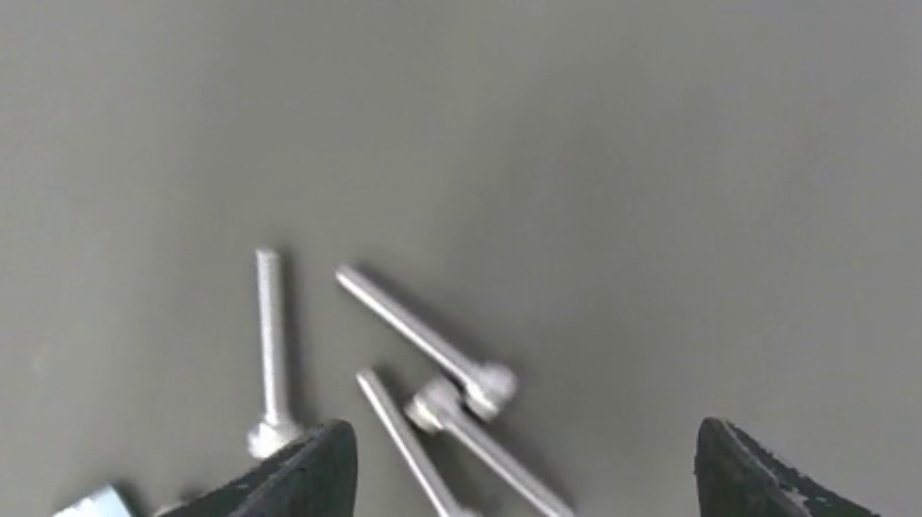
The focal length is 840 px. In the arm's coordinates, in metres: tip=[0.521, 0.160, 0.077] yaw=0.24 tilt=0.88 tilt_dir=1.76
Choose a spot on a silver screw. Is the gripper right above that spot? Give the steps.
Silver screw: pixel (439, 411)
Where the gripper would land: (511, 411)
Gap right in the picture ≈ -0.017 m
Gap up in the picture ≈ 0.000 m
Picture right, in the arm's axes = (cos(yaw), sin(yaw)) = (cos(0.24), sin(0.24)) = (0.971, 0.238)
Picture up, in the arm's axes = (-sin(yaw), cos(yaw)) = (-0.238, 0.971)
Move = gap right × picture right + gap up × picture up = -0.017 × (0.971, 0.238) + 0.000 × (-0.238, 0.971) = (-0.017, -0.004) m
Target = tip + move = (0.521, 0.160) + (-0.017, -0.004) = (0.504, 0.156) m
Distance to move = √((-0.017)² + (-0.004)²) = 0.017 m
Lined up (within 0.02 m)? 0.017 < 0.02, so yes
